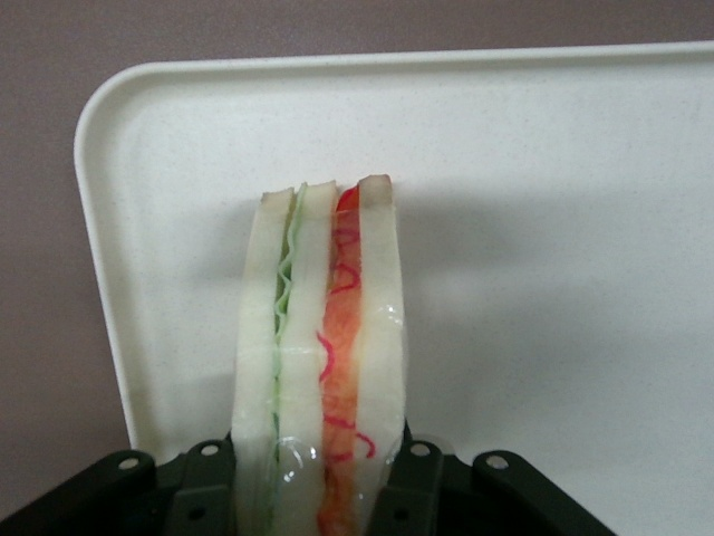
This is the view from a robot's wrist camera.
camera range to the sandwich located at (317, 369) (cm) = 12.0
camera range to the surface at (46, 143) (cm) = 16.2
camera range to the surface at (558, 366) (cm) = 19.0
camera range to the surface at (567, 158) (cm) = 16.8
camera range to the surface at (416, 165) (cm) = 16.7
